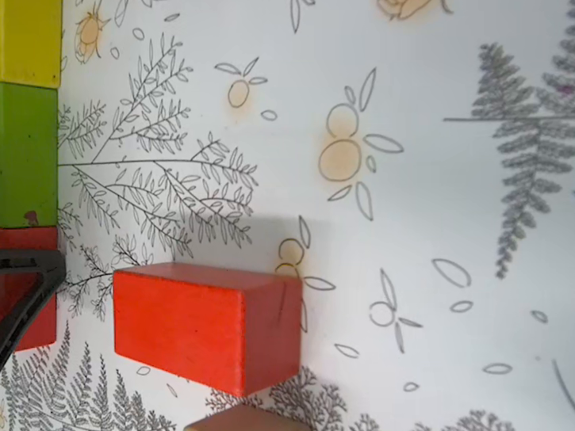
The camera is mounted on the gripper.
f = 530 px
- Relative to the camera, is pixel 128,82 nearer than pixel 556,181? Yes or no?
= No.
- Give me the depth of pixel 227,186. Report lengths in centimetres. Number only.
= 19
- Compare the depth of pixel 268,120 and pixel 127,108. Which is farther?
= pixel 127,108
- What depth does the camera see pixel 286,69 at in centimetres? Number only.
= 17
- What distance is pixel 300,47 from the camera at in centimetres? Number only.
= 17
